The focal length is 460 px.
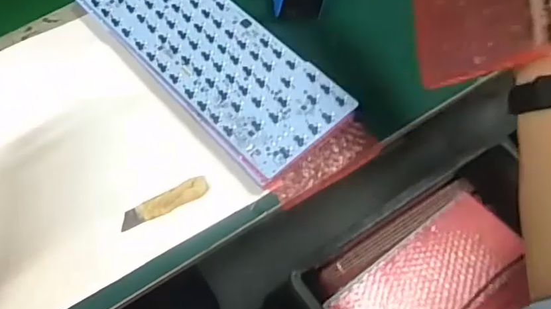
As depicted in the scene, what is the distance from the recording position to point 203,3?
0.513m

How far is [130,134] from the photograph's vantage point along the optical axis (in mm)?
479

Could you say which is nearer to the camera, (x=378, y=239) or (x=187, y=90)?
(x=187, y=90)

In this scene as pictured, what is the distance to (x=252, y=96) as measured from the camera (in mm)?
468

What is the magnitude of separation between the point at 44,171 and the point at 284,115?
0.250 meters

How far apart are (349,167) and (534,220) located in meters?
0.152

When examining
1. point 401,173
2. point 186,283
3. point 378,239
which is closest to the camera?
point 186,283

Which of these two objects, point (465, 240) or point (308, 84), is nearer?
point (308, 84)

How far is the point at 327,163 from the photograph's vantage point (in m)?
0.475

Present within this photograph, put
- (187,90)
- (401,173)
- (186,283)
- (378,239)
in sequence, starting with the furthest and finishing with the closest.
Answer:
(401,173), (378,239), (186,283), (187,90)

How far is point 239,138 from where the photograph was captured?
1.461 feet

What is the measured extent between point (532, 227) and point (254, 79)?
0.259 metres

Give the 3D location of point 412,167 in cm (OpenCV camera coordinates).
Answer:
(32.2, 3.4, 126.6)

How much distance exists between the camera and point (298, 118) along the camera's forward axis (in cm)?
46.4

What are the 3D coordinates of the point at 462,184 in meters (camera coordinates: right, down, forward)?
(0.314, 0.056, 0.913)

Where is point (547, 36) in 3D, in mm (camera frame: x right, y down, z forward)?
(166, -74, 348)

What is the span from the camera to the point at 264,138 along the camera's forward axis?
0.450 m

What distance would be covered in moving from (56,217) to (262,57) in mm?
268

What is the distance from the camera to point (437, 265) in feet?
2.533

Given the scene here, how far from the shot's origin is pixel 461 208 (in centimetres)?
84.1

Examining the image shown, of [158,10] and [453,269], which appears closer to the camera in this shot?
[158,10]

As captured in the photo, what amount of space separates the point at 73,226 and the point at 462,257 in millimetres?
601

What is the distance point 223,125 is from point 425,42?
183 millimetres
